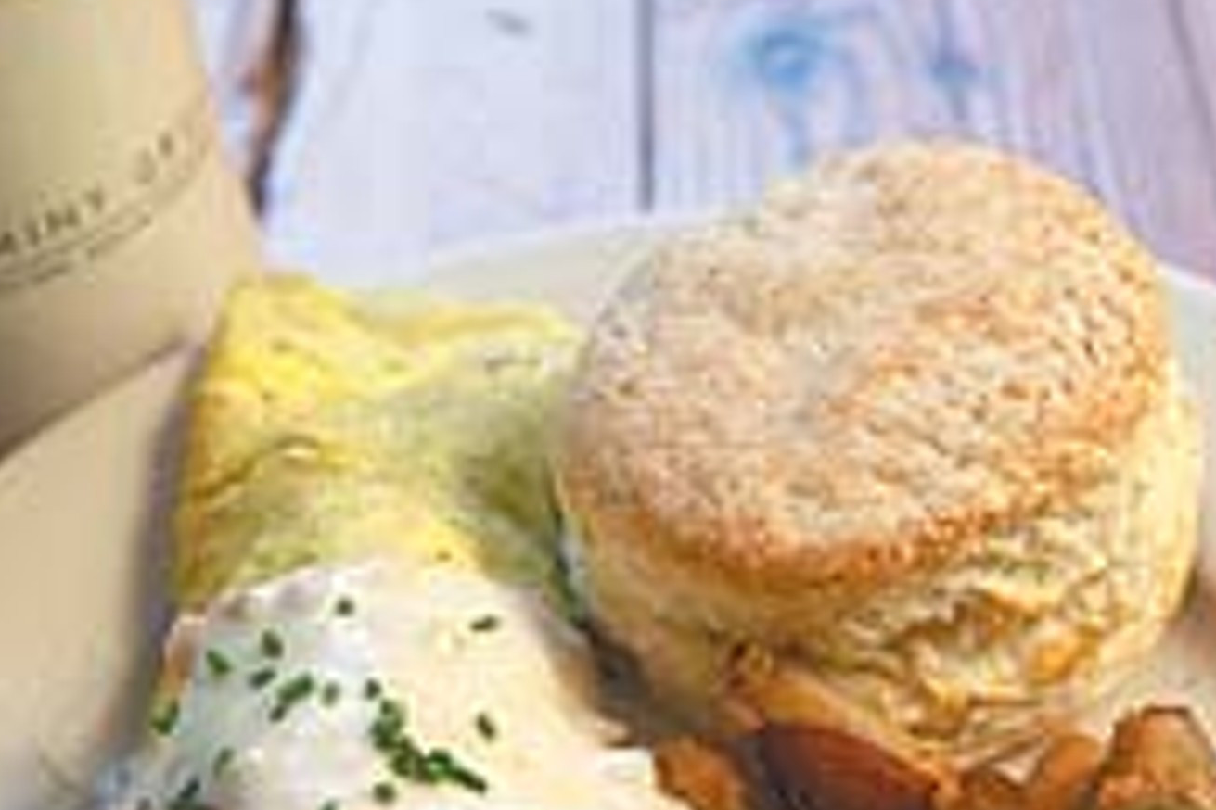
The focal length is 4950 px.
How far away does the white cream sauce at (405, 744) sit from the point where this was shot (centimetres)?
about 70.2 cm
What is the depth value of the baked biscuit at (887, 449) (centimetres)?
about 72.2 cm
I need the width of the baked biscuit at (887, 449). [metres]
about 0.094 m
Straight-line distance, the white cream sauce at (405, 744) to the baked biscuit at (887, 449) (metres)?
about 0.084 m
